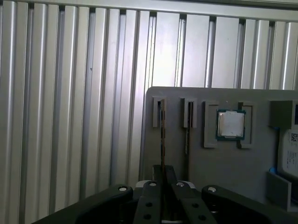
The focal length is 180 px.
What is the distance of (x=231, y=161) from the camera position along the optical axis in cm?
23.6

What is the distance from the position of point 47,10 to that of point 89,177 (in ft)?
0.739

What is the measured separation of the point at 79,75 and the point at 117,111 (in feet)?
0.220

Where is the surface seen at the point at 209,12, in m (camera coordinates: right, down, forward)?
(0.078, -0.131, 0.237)

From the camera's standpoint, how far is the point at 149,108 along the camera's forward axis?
0.232m

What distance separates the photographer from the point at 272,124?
0.745 ft

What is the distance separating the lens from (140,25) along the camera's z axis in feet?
0.778

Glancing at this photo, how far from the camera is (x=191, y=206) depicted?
8.9cm

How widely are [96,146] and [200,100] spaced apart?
0.148m

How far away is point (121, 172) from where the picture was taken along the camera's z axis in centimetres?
24.2

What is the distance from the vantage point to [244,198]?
0.326 feet

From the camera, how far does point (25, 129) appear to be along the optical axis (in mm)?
241

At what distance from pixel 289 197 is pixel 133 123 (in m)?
0.196

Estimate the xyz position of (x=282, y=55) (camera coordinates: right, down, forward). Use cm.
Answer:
(17.5, -7.6, 23.9)
